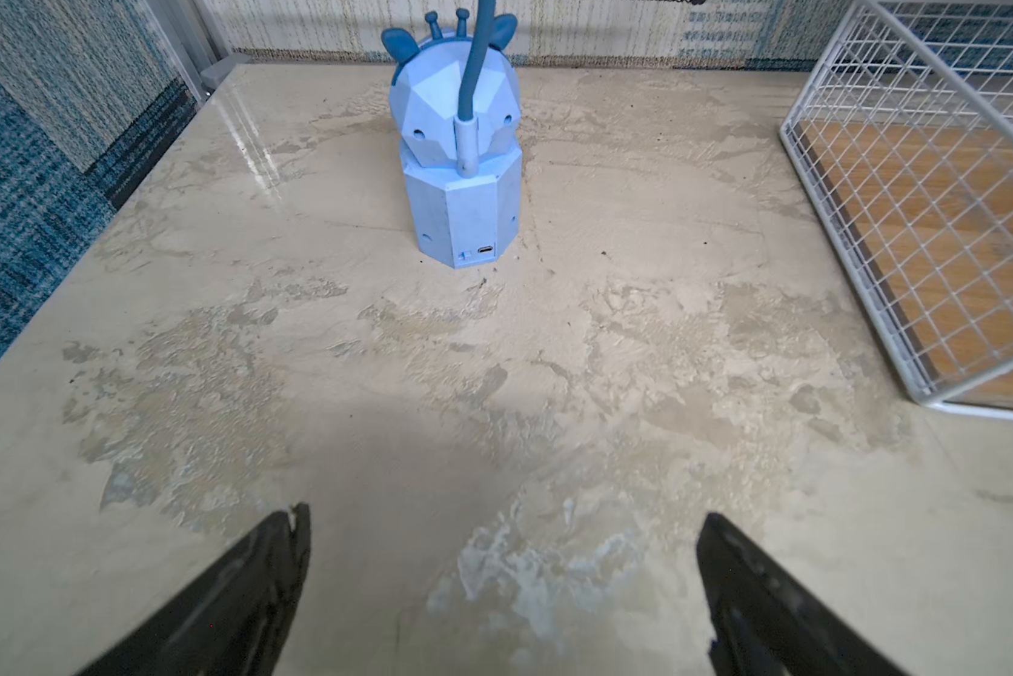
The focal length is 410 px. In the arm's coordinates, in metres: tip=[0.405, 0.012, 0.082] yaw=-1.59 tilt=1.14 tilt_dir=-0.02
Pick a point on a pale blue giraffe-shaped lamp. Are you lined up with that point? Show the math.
Pale blue giraffe-shaped lamp: at (458, 157)
Going straight down, the gripper lands at: (500, 573)
Offset right in the picture ≈ -0.019 m
Offset up in the picture ≈ 0.149 m
Picture right, in the arm's axes = (cos(yaw), sin(yaw)) = (cos(-1.59), sin(-1.59)) = (-0.019, -1.000)
Picture up, in the arm's axes = (-sin(yaw), cos(yaw)) = (1.000, -0.019)
Move = offset right × picture right + offset up × picture up = -0.019 × (-0.019, -1.000) + 0.149 × (1.000, -0.019) = (0.149, 0.016) m
New position = tip + move = (0.405, 0.012) + (0.149, 0.016) = (0.554, 0.028) m
Length of the move = √(0.149² + 0.016²) = 0.150 m
Lined up (within 0.02 m)? 0.150 ≥ 0.02, so no
